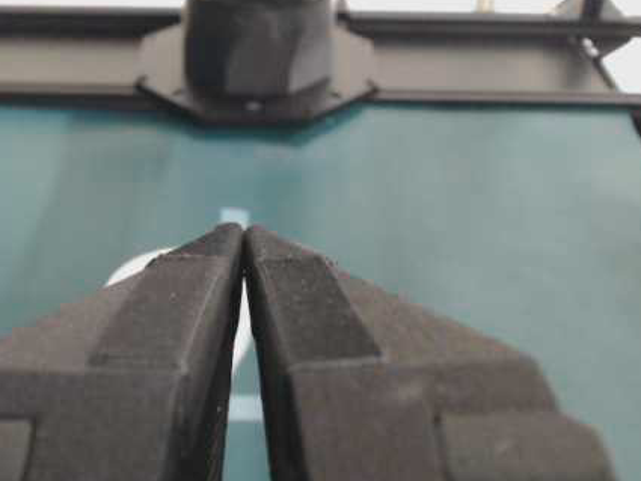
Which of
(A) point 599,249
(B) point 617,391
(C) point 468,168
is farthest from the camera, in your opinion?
(C) point 468,168

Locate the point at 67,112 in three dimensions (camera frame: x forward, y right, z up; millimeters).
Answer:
(747, -201, 101)

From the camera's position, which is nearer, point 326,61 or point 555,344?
point 555,344

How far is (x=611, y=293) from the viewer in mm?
590

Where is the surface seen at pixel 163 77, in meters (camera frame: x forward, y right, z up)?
(0.773, -0.128, 0.133)

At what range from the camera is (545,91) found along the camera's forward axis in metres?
0.81

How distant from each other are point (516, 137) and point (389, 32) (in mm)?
217

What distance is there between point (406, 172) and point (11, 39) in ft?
1.32

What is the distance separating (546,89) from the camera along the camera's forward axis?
2.641 ft

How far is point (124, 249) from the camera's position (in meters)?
0.60

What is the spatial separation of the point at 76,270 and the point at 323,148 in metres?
0.22

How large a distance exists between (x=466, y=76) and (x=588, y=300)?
307 millimetres

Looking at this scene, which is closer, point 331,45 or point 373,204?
point 373,204

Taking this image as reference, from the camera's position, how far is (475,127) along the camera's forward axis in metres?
0.75

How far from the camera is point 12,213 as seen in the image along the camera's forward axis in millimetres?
627

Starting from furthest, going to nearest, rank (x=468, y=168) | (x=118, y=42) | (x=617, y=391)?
(x=118, y=42) → (x=468, y=168) → (x=617, y=391)

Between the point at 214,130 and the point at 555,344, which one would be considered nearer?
the point at 555,344

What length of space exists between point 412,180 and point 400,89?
13.4 cm

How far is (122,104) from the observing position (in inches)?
29.87

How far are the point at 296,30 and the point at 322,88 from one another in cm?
6.5

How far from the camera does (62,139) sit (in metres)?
0.71

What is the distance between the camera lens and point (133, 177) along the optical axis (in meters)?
0.67

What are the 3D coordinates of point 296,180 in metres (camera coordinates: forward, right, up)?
(0.678, -0.017, 0.043)
